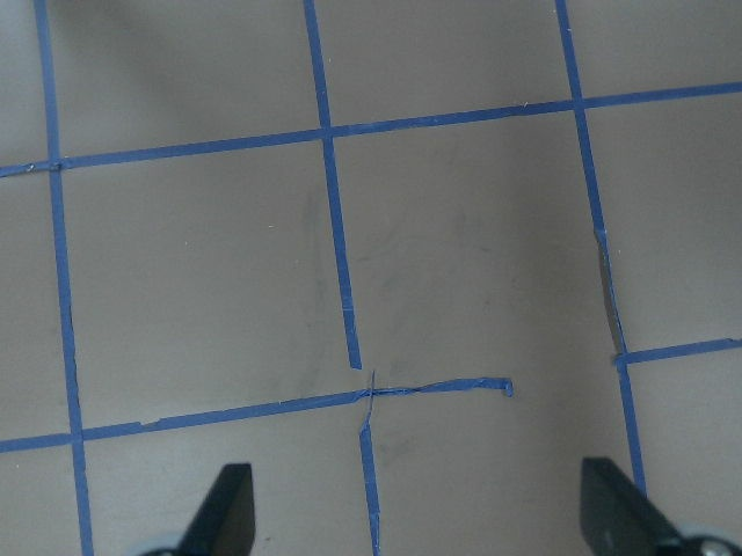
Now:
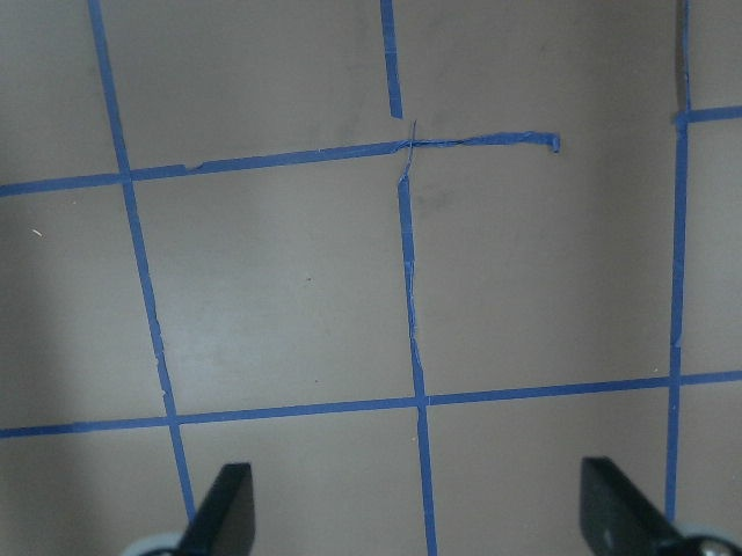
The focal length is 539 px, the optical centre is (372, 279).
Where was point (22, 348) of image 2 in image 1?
out of view
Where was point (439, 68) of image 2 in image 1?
[394, 323]
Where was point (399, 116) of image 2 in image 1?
[358, 367]
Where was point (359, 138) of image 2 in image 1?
[320, 389]
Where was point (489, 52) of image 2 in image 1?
[439, 307]
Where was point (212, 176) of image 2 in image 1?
[169, 433]
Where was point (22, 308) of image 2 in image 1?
out of view
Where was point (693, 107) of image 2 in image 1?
[629, 350]
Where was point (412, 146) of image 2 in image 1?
[372, 395]
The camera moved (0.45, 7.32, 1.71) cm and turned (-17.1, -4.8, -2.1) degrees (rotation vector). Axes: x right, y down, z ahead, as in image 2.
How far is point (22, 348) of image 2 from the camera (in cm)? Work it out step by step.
Match in image 1: out of view, so can't triangulate
Depth by eye ≈ 51.6 cm
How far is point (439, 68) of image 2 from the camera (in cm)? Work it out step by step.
Match in image 1: (394, 323)
Lens distortion: small
Without the rotation = (394, 323) rotated by (17.1, 4.8, 2.1) degrees = (442, 162)
Disparity in y = 162 − 68 = 94 px
Pixels from centre = 162 − 279 = -117 px
Depth = (focal length × move down − pixels from centre × move ahead) / disparity = (539 × 7.32 − (-117) × 1.71) / 94 = (3945.48 − (-200.07)) / 94 = 4145.55 / 94 = 44.1 cm
